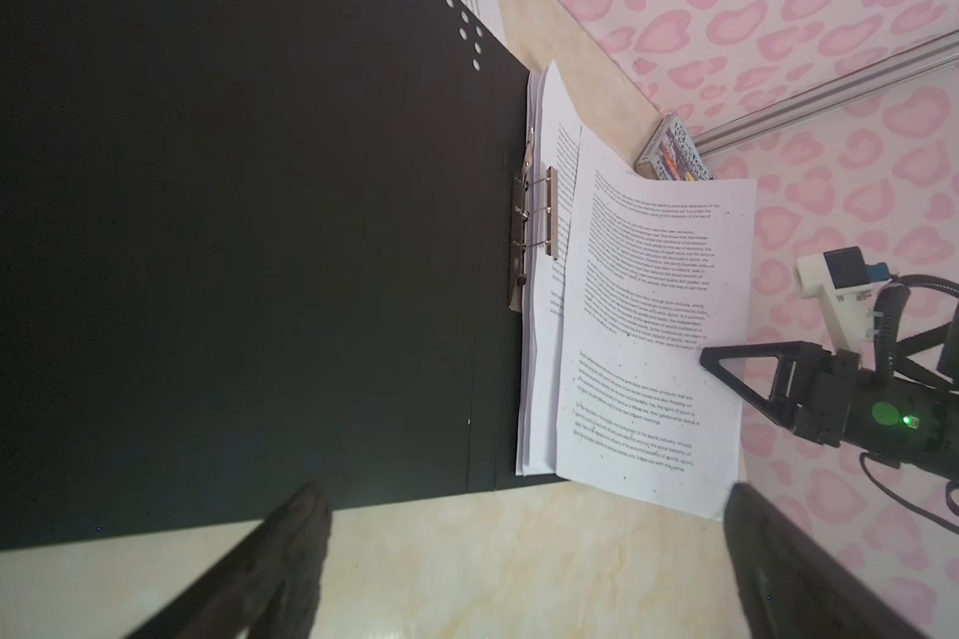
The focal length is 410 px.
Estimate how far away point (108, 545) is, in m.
0.123
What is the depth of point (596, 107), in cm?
45.7
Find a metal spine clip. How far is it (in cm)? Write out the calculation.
Position in the image: (520, 212)
Edges: (511, 219), (558, 221)
Span in the image = sqrt((558 - 511)**2 + (221 - 219)**2) = 47 px
Physical span ~ 3.4 cm
Depth = focal length * physical span / span in the image = 410 * 3.4 / 47 = 29.7 cm
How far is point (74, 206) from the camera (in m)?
0.130
